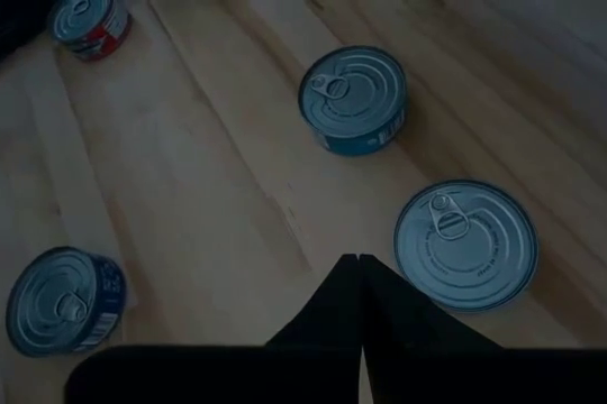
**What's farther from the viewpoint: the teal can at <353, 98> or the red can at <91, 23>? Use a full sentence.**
Given the teal can at <353, 98> and the red can at <91, 23>, the farther one from the lens is the red can.

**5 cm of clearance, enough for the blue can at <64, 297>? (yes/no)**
no

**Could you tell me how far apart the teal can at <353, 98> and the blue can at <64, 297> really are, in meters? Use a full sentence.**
A string stretched from the teal can at <353, 98> to the blue can at <64, 297> would measure 0.277 m.

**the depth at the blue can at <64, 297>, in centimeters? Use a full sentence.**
The blue can at <64, 297> appears at a camera distance of 28.4 cm.

